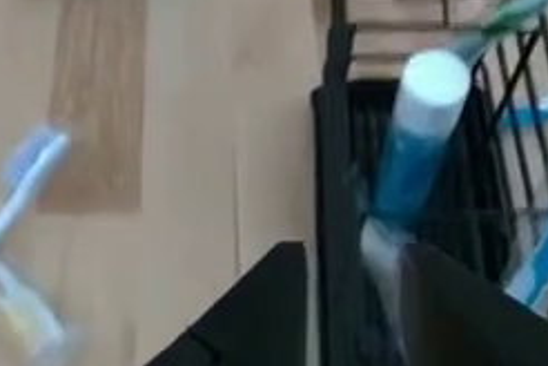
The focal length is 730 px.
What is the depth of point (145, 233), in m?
0.317
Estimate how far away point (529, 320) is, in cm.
7.7
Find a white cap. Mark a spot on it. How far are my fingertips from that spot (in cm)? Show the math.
Where the fingertips would meet: at (355, 270), depth ~ 10.9 cm
White cap: at (435, 81), depth ~ 24.0 cm
Forward = object depth - fingertip depth = 24.0 - 10.9 = 13.1 cm
Right of the fingertips ~ 3.9 cm
Down from the fingertips ~ -4.0 cm
Total distance = sqrt(forward**2 + right**2 + down**2) = sqrt(13.1**2 + 3.9**2 + (-4.0)**2) = 14.2 cm
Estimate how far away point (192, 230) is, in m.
0.318
